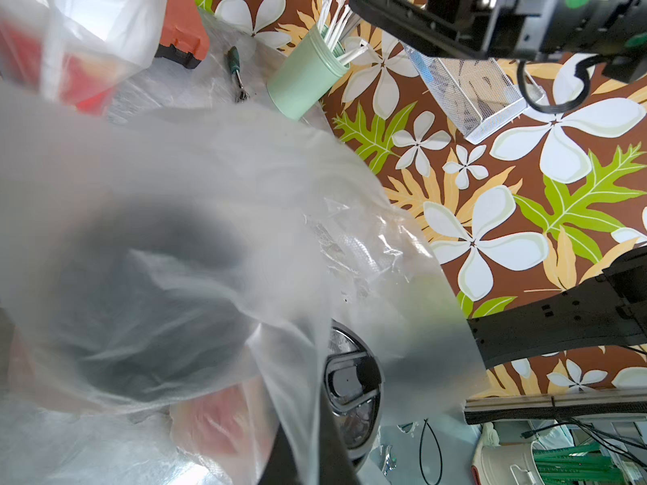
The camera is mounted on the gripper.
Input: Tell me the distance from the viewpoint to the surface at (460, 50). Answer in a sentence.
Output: From where the picture was taken, the surface at (460, 50) is about 16.5 cm away.
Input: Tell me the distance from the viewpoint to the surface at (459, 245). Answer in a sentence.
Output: From where the picture was taken, the surface at (459, 245) is about 71.8 cm away.
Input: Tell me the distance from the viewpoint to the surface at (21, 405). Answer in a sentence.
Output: From where the picture was taken, the surface at (21, 405) is about 17.7 cm away.
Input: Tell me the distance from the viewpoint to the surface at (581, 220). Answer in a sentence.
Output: From where the picture was taken, the surface at (581, 220) is about 58.8 cm away.
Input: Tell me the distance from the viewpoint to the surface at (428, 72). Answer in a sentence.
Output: From where the picture was taken, the surface at (428, 72) is about 59.9 cm away.
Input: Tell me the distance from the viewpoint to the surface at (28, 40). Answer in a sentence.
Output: From where the picture was taken, the surface at (28, 40) is about 12.0 cm away.
